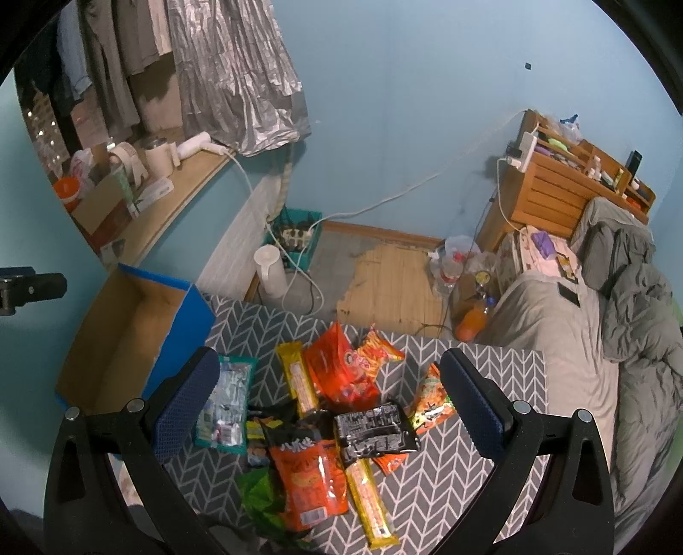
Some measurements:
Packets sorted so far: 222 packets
### how far away is the spot at (316,82) from the camera in this shot
Tell me briefly.
Estimated at 0.908 meters.

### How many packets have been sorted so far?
222 packets have been sorted so far.

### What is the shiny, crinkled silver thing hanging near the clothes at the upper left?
It is a sheet of silver material that looks like a cover or curtain.

### What's the z-distance of the grey chevron-patterned table at pixel (460,479) from the camera? Tell me briefly.
About 0.275 meters from the camera.

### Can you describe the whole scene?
A patterned surface in a bedroom holds a pile of colorful snack-style packets, with an open cardboard box beside it. Two dark gripper arms reach in from the bottom of the view. Behind them are clothes hanging over a wooden shelf, light blue walls, and a bed with rumpled bedding.

### If I'm looking through this camera, how far away is the spot at (126,267)? Tell me briefly.
Close to 0.400 meters.

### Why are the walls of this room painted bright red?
The walls are not red; they are light blue.

